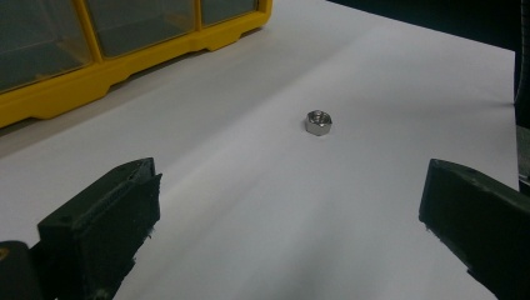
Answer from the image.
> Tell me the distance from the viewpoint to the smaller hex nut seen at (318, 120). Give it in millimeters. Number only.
245
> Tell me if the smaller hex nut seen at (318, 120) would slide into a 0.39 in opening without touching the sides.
No
